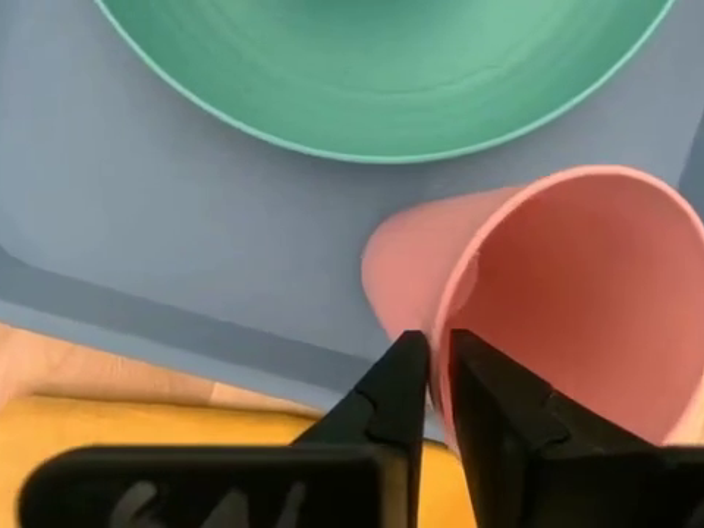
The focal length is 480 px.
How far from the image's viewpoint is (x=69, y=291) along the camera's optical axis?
8.46 inches

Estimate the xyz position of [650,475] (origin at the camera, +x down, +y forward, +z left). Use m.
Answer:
(0.017, 0.035, -0.023)

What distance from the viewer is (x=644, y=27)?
169 mm

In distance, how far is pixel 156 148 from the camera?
0.215 metres

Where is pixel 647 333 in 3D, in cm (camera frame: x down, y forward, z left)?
(1.9, 12.4, -8.1)

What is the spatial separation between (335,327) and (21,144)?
6.26 inches

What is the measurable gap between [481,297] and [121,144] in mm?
170

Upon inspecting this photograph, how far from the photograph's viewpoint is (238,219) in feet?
0.708

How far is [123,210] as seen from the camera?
218 mm

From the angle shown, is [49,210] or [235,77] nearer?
[235,77]

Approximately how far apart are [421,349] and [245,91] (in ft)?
0.470

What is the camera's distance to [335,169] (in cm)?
21.2

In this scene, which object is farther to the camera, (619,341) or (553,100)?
(553,100)

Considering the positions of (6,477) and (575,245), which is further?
(6,477)

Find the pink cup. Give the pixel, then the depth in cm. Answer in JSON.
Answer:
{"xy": [584, 299], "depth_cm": 14.7}

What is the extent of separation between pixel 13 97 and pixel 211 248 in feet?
0.347

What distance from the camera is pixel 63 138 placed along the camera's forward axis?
0.709 feet

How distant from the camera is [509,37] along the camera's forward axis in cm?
20.1
